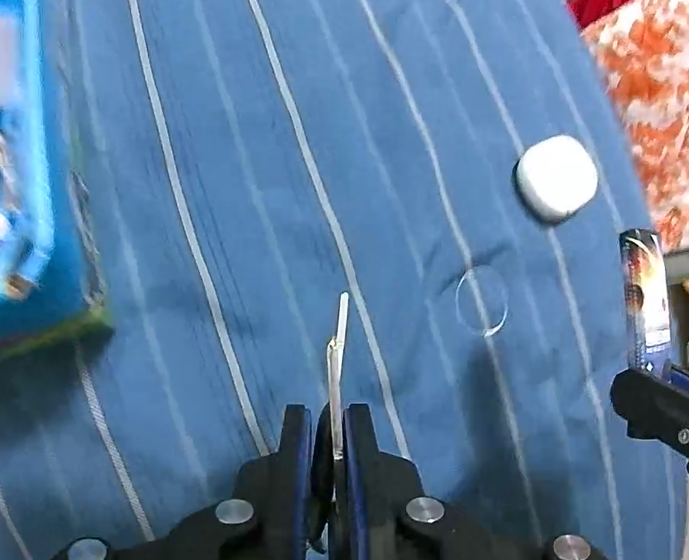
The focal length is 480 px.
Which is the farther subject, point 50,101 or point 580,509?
point 580,509

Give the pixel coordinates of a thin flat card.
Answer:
[337, 363]

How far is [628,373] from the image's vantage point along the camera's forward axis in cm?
15.0

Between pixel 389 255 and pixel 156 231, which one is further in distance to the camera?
pixel 389 255

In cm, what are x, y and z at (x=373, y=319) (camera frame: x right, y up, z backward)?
(1.4, -2.0, -23.3)

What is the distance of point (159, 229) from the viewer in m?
0.209

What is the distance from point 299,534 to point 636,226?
0.330 meters

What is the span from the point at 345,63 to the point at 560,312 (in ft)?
0.633

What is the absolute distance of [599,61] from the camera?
0.610 metres

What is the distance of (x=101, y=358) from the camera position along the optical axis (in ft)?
0.632

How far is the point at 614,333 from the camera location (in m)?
0.280

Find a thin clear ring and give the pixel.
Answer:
(483, 302)

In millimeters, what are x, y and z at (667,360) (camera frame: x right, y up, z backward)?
(125, -30, -151)

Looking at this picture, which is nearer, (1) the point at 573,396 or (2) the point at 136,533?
(2) the point at 136,533

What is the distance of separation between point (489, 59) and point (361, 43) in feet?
0.297

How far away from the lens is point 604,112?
0.310 meters

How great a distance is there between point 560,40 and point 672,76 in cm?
39.7

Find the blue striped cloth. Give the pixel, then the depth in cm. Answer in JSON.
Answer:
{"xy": [241, 115], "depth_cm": 22.8}

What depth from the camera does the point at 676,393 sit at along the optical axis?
13.6 centimetres

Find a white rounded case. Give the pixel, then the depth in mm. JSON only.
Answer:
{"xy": [555, 176], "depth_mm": 261}

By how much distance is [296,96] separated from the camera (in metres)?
0.238
